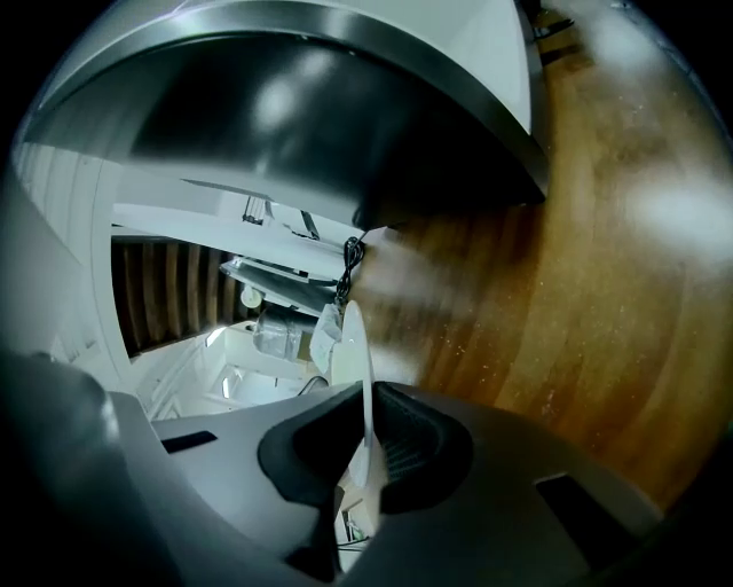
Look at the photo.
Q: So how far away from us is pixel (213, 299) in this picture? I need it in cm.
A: 241.9 cm
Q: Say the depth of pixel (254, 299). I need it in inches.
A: 42.9 in
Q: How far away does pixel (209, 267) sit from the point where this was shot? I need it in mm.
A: 2255 mm
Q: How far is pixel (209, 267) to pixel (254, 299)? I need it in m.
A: 2.202 m
